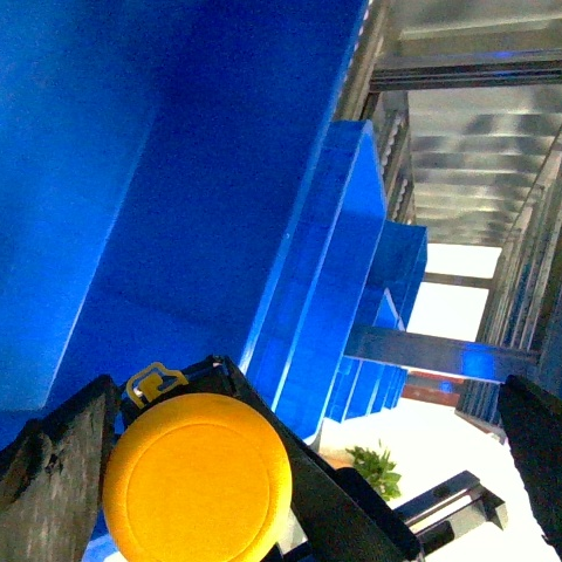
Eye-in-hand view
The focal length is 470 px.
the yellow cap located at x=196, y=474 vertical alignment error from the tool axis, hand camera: down: 15mm
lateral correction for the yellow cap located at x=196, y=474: left
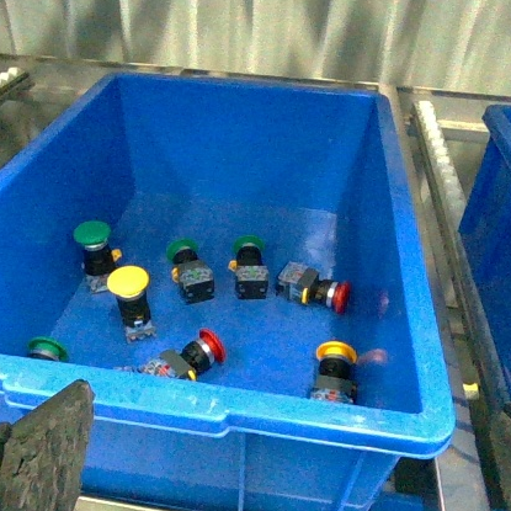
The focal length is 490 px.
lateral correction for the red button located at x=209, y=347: left
